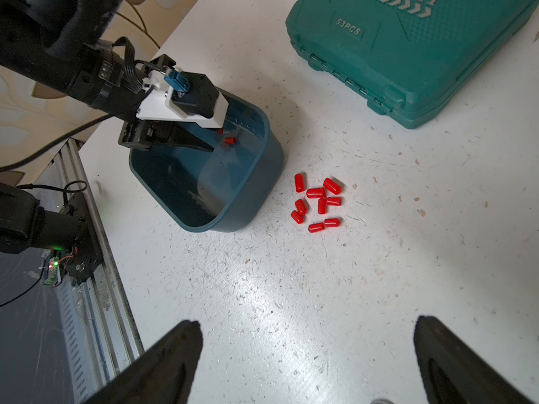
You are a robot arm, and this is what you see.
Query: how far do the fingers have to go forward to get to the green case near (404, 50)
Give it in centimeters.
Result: Roughly 22 cm.
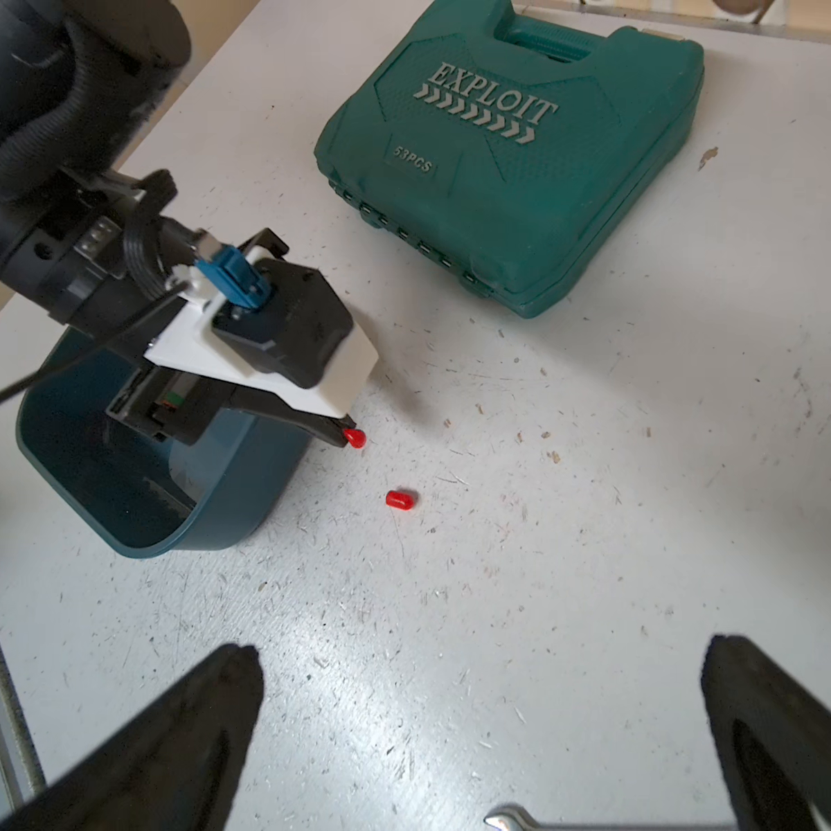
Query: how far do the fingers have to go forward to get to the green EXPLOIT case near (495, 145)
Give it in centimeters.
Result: Roughly 29 cm.
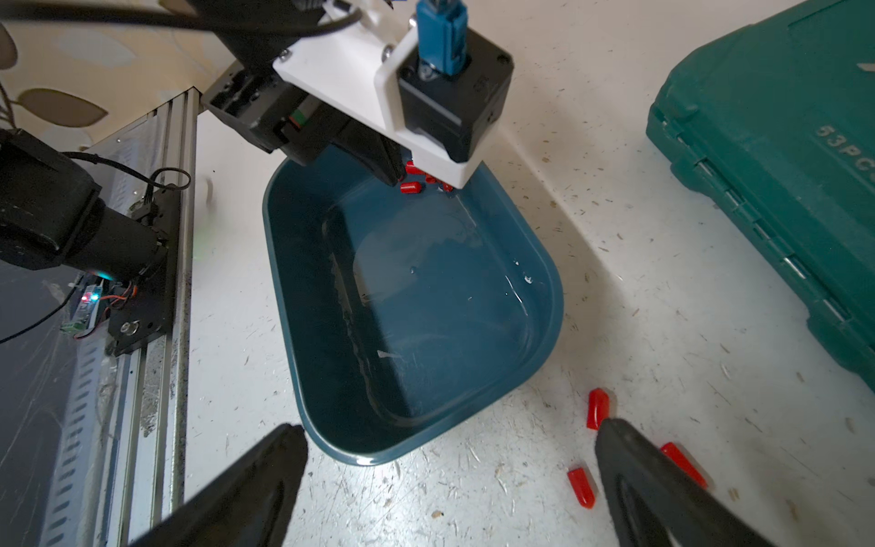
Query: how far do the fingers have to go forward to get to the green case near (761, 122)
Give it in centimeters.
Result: Roughly 14 cm.
